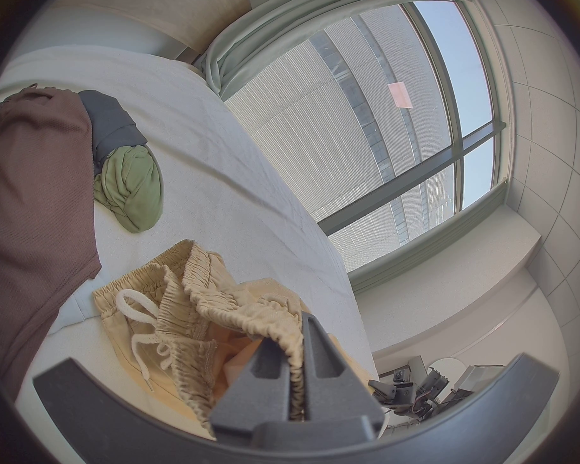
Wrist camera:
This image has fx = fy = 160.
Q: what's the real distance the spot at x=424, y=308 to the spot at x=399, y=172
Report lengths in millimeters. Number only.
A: 1524
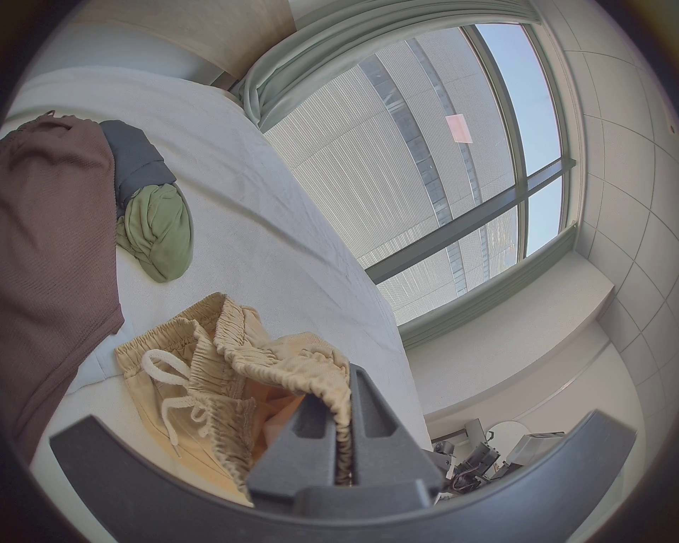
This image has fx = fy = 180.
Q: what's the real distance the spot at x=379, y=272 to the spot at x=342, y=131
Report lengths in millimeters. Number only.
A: 1072
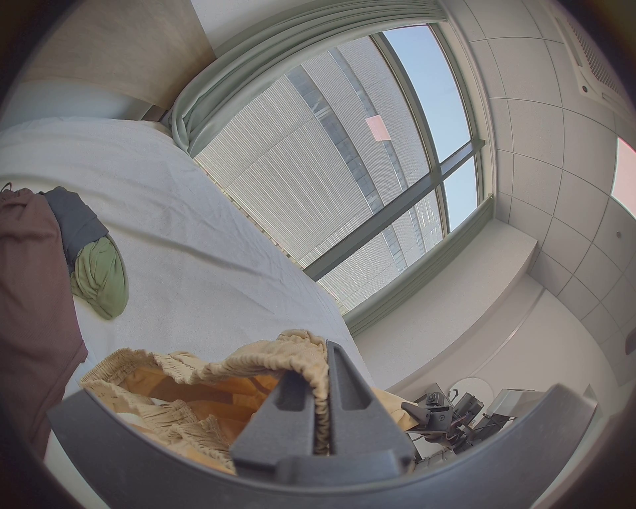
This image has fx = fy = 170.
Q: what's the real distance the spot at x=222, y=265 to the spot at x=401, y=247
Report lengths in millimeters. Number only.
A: 1752
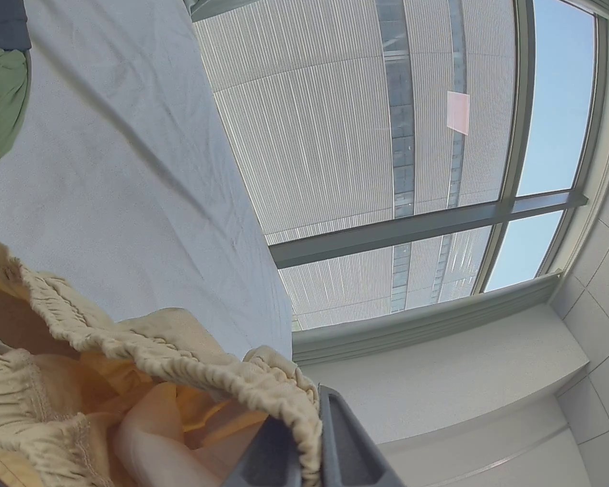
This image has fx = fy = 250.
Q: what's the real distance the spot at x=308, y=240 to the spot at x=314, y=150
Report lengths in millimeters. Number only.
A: 565
